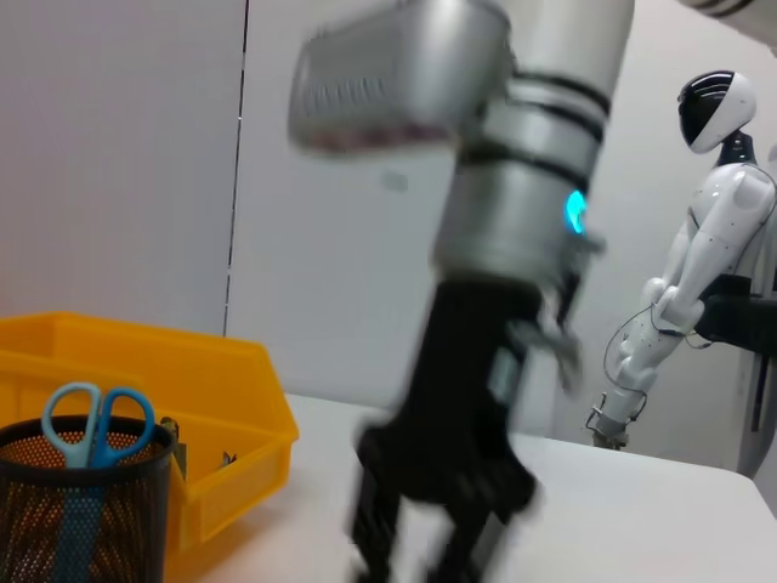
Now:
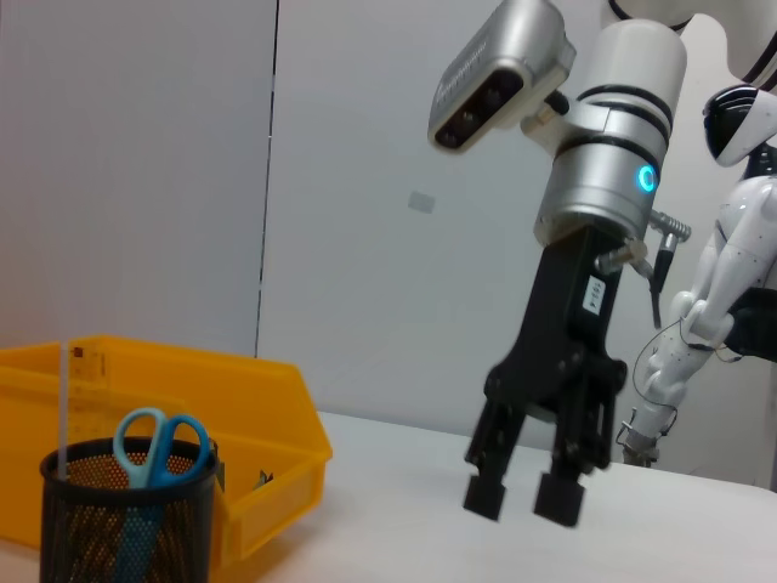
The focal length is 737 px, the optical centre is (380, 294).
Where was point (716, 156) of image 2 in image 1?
[690, 142]
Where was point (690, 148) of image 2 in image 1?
[664, 135]
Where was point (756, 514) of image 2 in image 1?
[726, 497]
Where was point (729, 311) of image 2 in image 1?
[699, 298]
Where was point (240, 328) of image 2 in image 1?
[208, 307]
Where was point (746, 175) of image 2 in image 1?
[719, 162]
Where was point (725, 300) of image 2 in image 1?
[696, 287]
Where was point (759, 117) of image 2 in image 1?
[733, 104]
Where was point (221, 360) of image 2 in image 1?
[184, 337]
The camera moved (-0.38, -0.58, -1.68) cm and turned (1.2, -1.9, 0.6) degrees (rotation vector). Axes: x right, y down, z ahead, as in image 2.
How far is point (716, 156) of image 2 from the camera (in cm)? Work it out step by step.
Match in image 1: (690, 142)
Lens distortion: small
With the camera's turn undone = (690, 142) rotated by (-1.2, 1.9, -0.6) degrees = (716, 153)
Disparity in y = 153 - 156 = -3 px, too small to triangulate
Estimated depth: about 196.1 cm
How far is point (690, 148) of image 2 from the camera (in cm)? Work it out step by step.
Match in image 1: (664, 135)
Lens distortion: small
With the camera's turn undone = (664, 135) rotated by (-1.2, 1.9, -0.6) degrees = (690, 146)
Disparity in y = 146 - 148 = -2 px, too small to triangulate
Estimated depth: about 233.8 cm
